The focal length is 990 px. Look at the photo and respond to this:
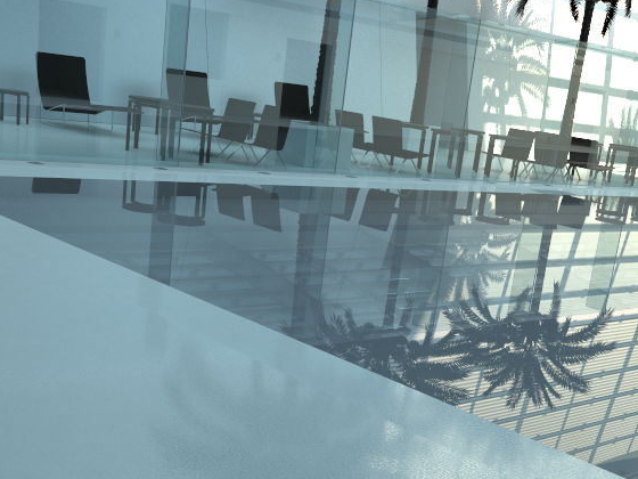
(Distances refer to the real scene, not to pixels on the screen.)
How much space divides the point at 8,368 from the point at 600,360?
11.8 feet

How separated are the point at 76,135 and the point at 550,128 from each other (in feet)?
31.7

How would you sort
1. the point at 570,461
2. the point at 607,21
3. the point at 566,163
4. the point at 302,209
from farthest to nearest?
the point at 607,21
the point at 566,163
the point at 302,209
the point at 570,461

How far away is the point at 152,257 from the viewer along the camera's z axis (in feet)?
25.3

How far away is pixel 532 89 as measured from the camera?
18.3 metres

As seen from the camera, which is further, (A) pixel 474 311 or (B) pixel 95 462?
(A) pixel 474 311

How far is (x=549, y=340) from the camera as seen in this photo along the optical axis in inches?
259

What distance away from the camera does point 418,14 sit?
16.1 metres

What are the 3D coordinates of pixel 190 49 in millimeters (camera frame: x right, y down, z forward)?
(-1643, -2415, 13484)

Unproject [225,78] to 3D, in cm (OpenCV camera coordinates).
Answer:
(-125, -213, 1391)

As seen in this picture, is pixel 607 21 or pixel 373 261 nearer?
pixel 373 261

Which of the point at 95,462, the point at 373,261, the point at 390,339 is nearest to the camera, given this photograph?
the point at 95,462

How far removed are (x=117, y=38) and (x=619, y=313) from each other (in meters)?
7.55

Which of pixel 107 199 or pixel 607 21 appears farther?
pixel 607 21

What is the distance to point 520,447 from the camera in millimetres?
4379

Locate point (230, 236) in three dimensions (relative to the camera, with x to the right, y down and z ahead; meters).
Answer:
(-0.79, -0.01, 9.07)

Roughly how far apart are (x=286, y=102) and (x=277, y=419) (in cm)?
1073

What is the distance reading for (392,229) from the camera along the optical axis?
10.8 metres

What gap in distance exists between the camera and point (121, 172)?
492 inches

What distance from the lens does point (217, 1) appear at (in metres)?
13.6

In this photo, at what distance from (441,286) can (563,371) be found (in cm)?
222

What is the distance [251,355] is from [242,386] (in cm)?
61

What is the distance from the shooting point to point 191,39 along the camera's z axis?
13464 mm
